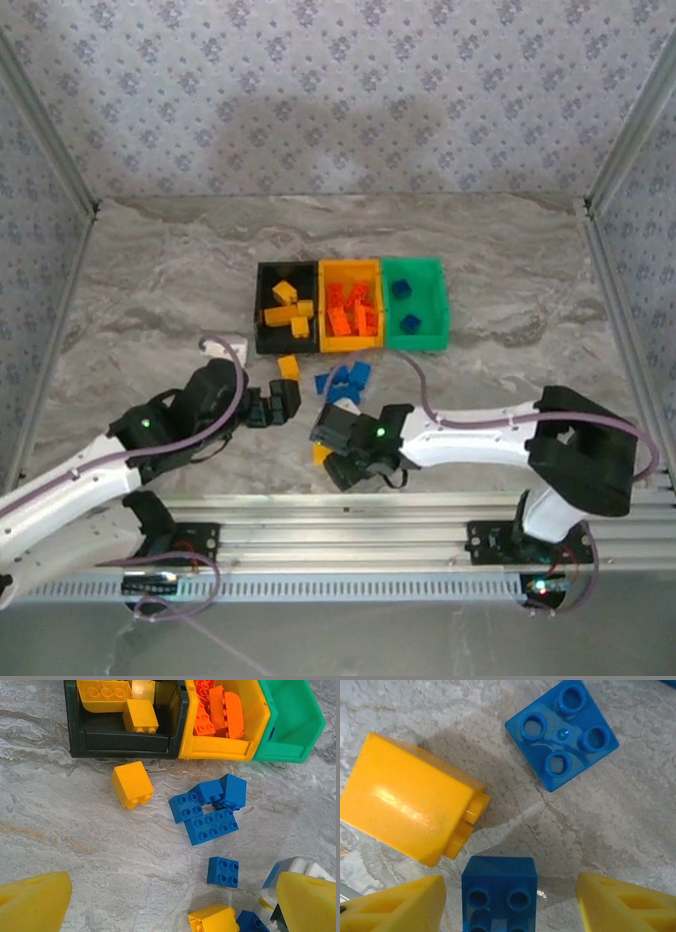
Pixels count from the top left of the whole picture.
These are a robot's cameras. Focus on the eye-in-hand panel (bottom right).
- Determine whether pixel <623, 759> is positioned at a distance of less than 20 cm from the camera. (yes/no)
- Yes
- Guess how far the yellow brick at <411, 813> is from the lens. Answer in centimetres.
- 6.8 cm
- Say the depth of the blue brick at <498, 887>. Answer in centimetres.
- 8.4 cm
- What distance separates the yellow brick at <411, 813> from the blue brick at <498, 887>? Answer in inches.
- 1.8 in
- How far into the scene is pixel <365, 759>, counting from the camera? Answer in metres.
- 0.065 m
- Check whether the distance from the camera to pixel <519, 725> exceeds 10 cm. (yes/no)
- No
